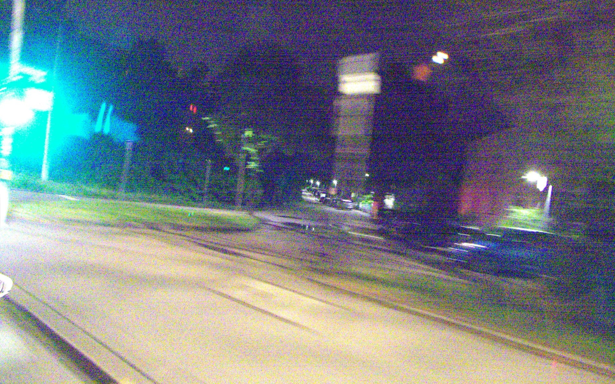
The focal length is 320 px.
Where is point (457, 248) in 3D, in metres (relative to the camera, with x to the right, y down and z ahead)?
(4.79, 1.50, 10.20)

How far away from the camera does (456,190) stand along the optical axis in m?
49.0

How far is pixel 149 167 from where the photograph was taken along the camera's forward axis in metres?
26.8

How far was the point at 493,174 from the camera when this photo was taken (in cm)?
2457

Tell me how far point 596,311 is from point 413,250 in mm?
8059

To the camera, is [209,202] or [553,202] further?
[209,202]

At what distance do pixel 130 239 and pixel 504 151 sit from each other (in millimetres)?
25247

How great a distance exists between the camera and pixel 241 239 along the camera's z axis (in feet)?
32.9

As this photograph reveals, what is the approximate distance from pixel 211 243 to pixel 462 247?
300 inches

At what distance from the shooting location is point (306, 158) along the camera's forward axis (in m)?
58.7

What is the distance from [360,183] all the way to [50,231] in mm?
26619

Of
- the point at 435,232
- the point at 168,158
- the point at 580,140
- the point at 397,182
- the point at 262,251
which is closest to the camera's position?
the point at 580,140

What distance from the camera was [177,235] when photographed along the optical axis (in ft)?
28.5

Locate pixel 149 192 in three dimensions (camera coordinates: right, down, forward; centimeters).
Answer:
(-1336, -69, 2645)

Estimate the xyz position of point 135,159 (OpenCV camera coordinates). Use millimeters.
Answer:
(-14208, -3211, 25917)

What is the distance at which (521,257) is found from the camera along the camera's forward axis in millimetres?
9859

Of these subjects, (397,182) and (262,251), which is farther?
(397,182)

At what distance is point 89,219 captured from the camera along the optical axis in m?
8.40

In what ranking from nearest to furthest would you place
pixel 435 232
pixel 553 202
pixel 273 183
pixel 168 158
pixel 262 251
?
pixel 553 202, pixel 262 251, pixel 435 232, pixel 168 158, pixel 273 183

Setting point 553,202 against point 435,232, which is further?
point 435,232

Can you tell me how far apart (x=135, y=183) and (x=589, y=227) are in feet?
93.6

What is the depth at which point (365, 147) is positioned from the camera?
29369mm

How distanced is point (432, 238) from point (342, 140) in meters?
16.4
